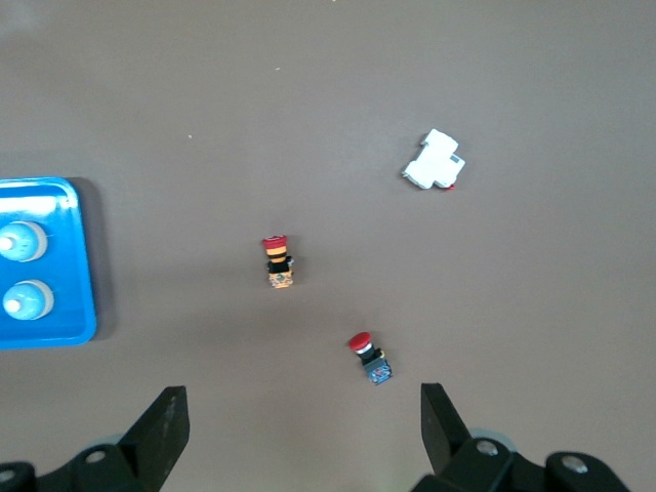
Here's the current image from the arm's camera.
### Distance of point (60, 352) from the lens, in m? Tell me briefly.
Maybe 0.653 m.

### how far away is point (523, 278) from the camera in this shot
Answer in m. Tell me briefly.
Roughly 0.623 m from the viewpoint.

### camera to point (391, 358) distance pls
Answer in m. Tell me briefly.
Looks like 0.645 m.

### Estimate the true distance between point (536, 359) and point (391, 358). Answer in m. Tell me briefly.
Looks like 0.237 m.

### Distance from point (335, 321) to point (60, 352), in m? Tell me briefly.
Around 0.460 m.

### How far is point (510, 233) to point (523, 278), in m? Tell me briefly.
About 0.075 m apart.

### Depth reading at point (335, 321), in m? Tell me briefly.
Somewhere near 0.638 m.

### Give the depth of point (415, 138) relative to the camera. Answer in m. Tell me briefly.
Maybe 0.599 m.

